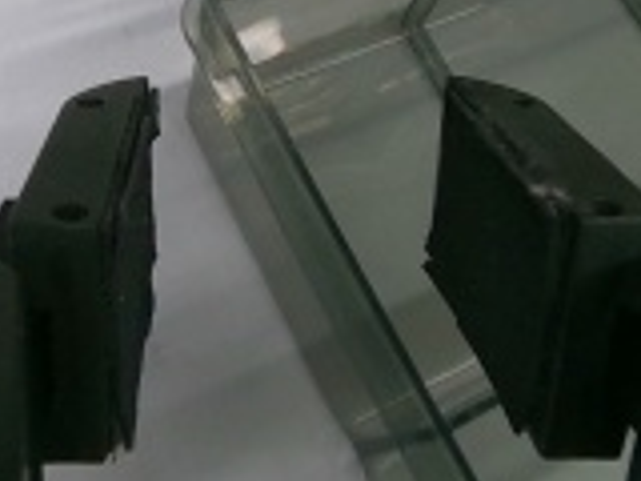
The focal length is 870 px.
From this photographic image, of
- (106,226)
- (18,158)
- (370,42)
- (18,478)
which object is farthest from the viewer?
(370,42)

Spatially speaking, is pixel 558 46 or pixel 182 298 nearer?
pixel 182 298

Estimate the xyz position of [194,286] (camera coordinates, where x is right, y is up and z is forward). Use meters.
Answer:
(-0.021, -0.007, 0.141)

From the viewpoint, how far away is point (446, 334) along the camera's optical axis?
14.8cm

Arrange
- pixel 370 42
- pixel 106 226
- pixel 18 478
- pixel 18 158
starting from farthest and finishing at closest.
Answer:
pixel 370 42
pixel 18 158
pixel 106 226
pixel 18 478

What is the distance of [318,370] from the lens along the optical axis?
14.1 centimetres

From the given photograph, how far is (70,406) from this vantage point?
0.08 metres

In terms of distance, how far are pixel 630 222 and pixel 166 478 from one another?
0.08 m

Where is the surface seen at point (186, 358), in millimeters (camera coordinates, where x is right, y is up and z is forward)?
(-21, -18, 137)

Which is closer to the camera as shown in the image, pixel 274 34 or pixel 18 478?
pixel 18 478

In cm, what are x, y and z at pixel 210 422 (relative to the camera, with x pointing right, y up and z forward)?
(-1.7, -2.8, 13.5)

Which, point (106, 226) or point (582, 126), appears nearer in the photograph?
point (106, 226)

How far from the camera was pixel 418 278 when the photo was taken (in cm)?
15.0

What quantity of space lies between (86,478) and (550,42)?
0.12m

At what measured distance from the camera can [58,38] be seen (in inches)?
5.80

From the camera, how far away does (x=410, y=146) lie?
0.16m

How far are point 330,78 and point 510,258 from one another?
0.08 meters

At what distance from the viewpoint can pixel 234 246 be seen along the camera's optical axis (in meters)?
0.14

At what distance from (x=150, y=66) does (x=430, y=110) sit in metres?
0.05

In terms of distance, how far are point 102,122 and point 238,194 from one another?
0.06 m

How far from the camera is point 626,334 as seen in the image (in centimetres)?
8.2

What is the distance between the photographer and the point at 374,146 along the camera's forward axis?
15.5cm
